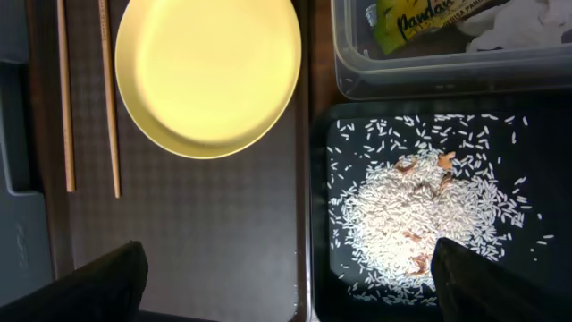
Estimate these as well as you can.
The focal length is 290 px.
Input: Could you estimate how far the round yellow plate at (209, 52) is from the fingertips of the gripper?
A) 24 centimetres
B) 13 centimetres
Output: A)
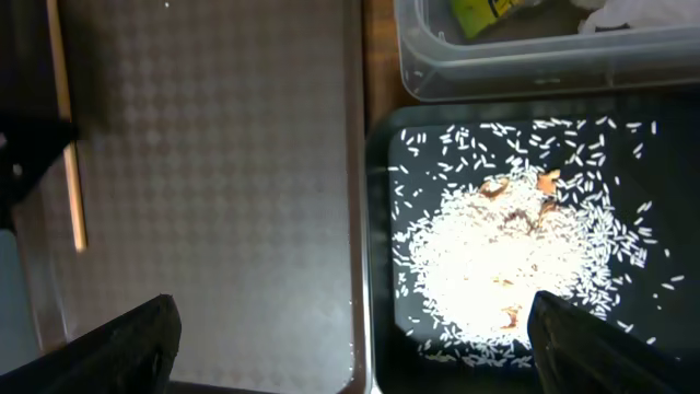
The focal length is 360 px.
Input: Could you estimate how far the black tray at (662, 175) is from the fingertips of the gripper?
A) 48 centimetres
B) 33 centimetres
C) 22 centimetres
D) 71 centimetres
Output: C)
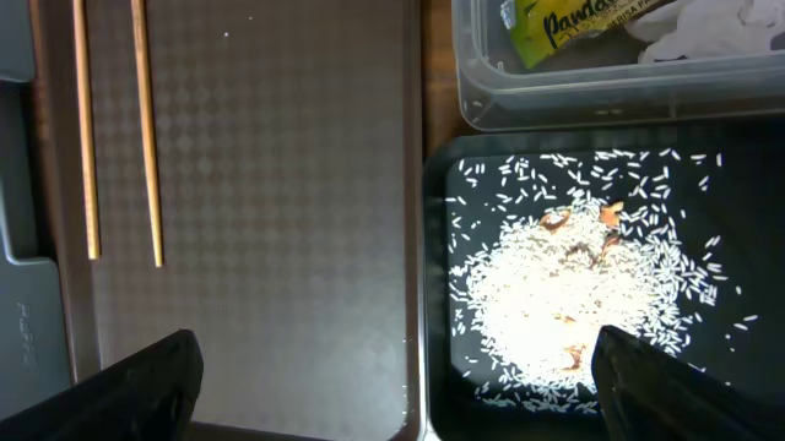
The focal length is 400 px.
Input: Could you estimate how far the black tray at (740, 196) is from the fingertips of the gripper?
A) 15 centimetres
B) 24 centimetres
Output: B)
